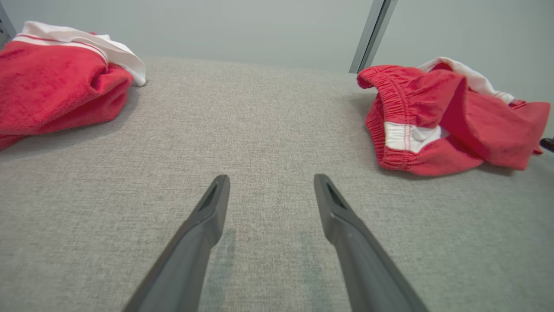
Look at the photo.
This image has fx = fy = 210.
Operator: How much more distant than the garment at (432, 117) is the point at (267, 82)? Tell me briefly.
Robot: Around 131 mm deeper.
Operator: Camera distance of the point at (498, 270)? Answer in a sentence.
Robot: The camera is 133 mm from the point at (498, 270).
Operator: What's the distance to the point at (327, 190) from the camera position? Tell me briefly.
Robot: 90 mm, roughly.
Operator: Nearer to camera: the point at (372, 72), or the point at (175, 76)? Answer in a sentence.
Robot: The point at (372, 72) is nearer the lens.
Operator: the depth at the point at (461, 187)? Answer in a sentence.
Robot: The camera is 181 mm from the point at (461, 187).
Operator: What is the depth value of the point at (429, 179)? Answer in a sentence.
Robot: I'd say 182 mm.
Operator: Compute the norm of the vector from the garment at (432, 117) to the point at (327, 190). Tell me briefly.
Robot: Approximately 128 mm.
